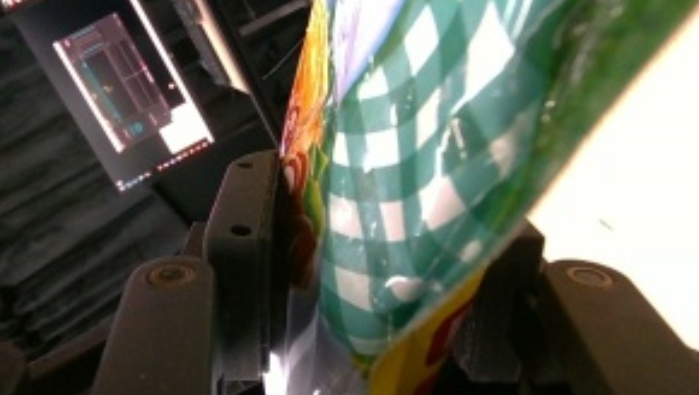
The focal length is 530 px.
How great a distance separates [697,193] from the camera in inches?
13.24

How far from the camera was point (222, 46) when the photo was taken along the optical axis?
1.384 m

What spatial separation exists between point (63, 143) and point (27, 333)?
96.6 centimetres

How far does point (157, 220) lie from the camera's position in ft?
7.974

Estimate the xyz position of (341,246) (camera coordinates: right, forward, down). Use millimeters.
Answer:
(-1, 72, 7)

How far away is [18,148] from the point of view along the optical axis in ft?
7.209

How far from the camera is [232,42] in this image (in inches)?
49.49

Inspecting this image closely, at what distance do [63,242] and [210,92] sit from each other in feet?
3.642

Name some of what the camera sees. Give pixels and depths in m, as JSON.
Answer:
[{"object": "bag", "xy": [408, 150], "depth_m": 0.060}]

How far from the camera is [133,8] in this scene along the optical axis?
5.572 ft

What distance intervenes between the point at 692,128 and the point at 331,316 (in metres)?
0.318

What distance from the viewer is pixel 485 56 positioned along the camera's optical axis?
0.050 meters

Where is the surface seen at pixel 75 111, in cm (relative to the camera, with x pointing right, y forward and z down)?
(-94.7, 174.7, -29.6)

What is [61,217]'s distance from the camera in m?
2.322

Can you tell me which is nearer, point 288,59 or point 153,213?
point 288,59

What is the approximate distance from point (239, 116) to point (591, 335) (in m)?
2.059

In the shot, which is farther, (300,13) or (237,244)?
(300,13)

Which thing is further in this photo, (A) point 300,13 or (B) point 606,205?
(A) point 300,13
